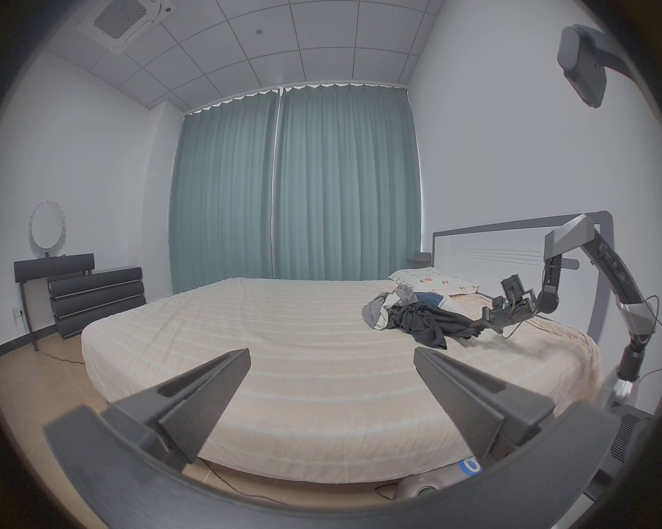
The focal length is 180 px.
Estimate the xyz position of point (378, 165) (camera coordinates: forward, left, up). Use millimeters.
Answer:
(1849, -550, 1121)

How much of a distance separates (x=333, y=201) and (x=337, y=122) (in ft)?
3.342

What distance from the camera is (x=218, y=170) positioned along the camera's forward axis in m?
1.903

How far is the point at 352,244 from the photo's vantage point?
194.9cm

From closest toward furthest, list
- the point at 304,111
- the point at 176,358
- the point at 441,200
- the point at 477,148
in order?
the point at 176,358 → the point at 477,148 → the point at 441,200 → the point at 304,111

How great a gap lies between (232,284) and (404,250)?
1.791 m

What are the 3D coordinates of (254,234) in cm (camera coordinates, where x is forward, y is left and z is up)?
(197.1, 87.4, 34.6)

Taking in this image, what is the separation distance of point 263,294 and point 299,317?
1.543ft

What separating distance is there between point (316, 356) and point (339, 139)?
2.186m

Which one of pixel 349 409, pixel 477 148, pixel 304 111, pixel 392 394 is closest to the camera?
pixel 349 409

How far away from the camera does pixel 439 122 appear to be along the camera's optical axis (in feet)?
3.985

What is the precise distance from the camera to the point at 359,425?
255 millimetres

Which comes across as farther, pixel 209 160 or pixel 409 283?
pixel 209 160

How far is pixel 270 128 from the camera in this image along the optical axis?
1.828 m

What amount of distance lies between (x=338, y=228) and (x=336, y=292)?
92.0cm

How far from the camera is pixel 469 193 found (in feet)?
3.346

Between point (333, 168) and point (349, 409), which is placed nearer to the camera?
point (349, 409)

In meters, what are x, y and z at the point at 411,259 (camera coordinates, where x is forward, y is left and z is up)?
(1.918, -0.923, 0.057)

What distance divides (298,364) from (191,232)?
244.6 cm

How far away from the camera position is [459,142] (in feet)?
3.347

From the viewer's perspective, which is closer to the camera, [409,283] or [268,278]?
[409,283]

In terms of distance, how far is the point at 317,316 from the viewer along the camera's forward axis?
0.781m

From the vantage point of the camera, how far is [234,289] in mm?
1245
